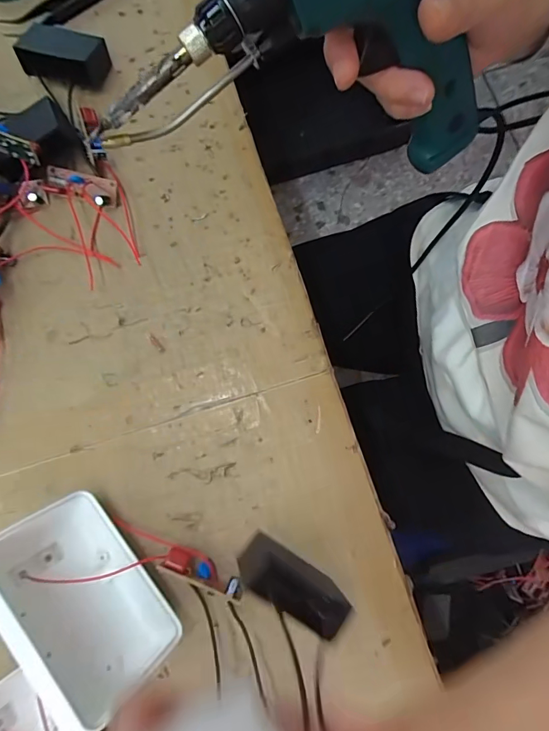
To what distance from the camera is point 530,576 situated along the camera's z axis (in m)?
0.469

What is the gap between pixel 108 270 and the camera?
10.45 inches

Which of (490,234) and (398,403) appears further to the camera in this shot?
(398,403)

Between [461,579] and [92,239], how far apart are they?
1.622 ft

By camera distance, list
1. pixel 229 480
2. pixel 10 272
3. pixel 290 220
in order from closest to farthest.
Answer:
pixel 229 480
pixel 10 272
pixel 290 220

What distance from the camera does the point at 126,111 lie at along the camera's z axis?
0.183 metres

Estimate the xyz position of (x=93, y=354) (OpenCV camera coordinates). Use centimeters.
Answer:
(-10.6, -0.7, 25.7)

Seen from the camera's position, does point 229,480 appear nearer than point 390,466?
Yes

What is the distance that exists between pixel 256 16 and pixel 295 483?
0.221 metres

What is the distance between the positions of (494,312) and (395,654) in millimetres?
221

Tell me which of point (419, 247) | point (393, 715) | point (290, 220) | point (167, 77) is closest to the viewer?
point (393, 715)

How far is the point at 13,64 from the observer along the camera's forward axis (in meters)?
0.292

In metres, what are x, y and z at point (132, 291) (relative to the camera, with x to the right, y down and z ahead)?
(-0.086, -0.046, 0.263)

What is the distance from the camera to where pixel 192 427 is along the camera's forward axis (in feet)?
0.811

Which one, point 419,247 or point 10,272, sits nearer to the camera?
point 10,272

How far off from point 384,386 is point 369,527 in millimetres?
289

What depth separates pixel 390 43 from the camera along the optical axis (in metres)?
0.202

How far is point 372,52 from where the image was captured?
8.02 inches

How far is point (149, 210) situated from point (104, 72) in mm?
111

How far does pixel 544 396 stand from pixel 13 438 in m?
0.295

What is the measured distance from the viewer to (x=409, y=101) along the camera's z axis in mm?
222

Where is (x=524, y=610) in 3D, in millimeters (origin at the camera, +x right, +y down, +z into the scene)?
(272, 266, 452)

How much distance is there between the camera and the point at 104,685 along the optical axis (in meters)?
0.202
